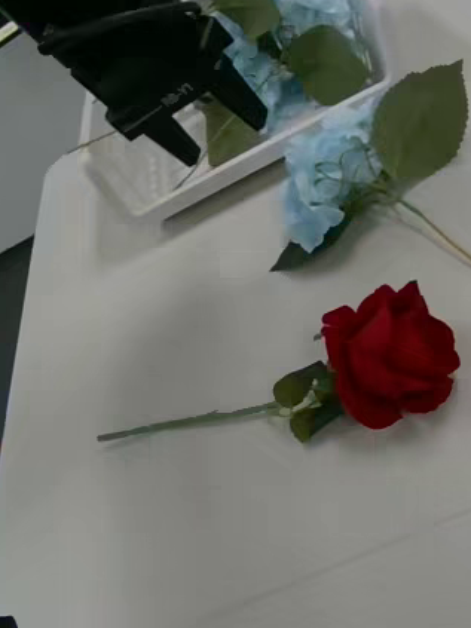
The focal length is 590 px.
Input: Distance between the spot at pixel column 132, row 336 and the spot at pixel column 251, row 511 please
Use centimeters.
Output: around 26.5 cm
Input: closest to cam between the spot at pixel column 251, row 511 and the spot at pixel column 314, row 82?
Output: the spot at pixel column 251, row 511
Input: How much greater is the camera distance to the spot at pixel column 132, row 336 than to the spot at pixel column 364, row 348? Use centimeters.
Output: around 23.4 cm
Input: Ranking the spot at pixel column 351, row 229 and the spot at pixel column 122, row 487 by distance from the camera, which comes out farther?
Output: the spot at pixel column 351, row 229
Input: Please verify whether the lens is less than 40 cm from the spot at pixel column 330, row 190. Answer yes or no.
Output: no
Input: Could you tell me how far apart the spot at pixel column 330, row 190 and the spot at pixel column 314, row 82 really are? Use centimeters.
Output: around 23.5 cm
